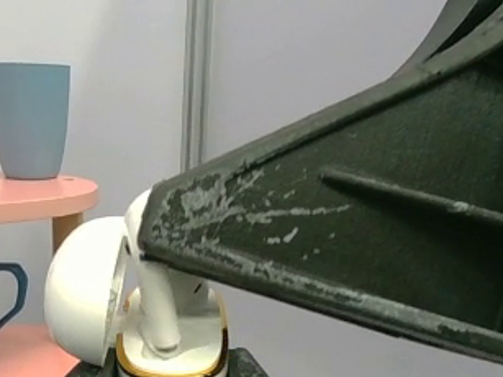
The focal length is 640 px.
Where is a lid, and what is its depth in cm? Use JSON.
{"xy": [86, 274], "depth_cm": 12.1}
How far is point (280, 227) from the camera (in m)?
0.12
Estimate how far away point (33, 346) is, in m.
0.64
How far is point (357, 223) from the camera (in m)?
0.12
